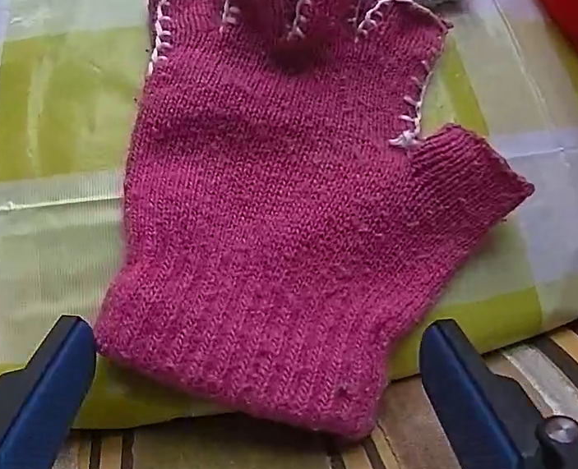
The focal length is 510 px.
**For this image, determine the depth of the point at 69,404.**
10 centimetres.

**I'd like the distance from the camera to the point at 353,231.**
14 centimetres.

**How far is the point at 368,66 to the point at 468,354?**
10 centimetres.

